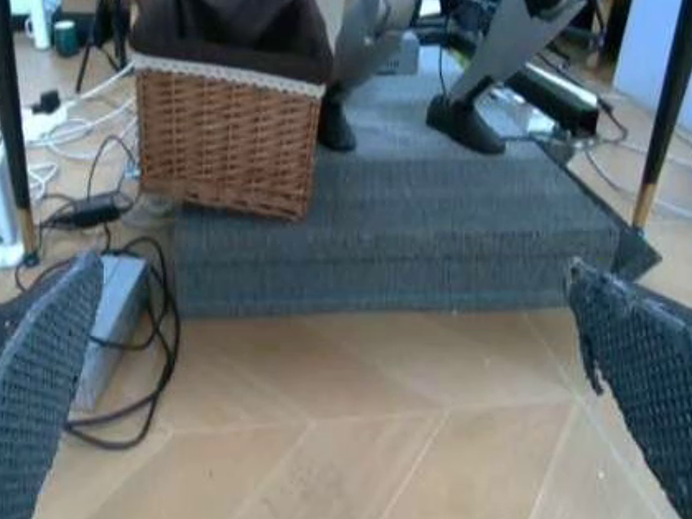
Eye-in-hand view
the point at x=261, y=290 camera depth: 89.9 cm
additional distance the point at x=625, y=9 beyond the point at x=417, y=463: 138.6 cm
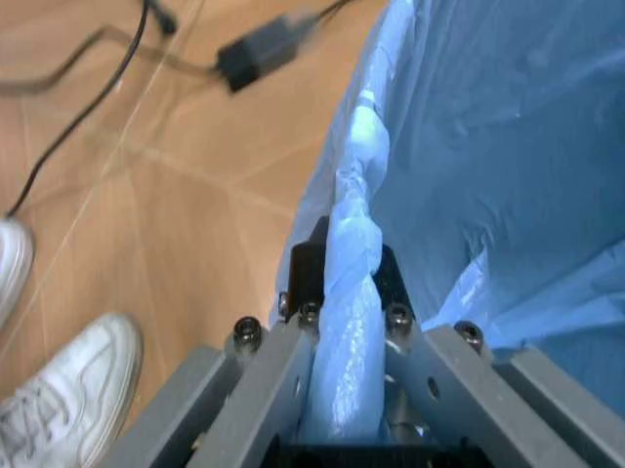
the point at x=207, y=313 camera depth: 41.4 cm
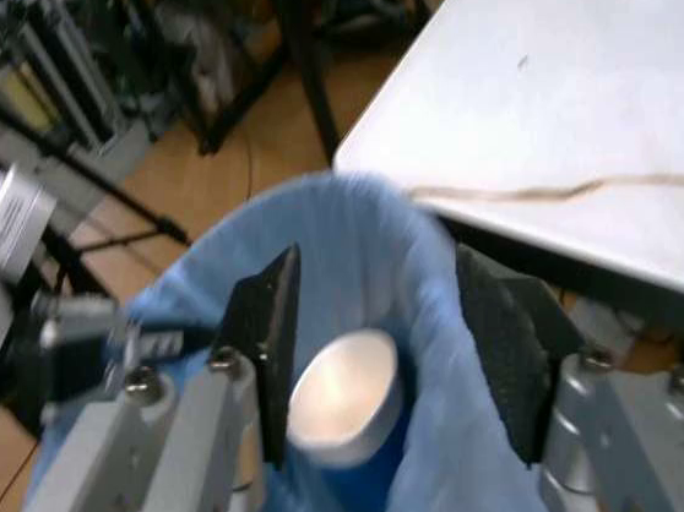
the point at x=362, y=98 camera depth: 187.5 cm
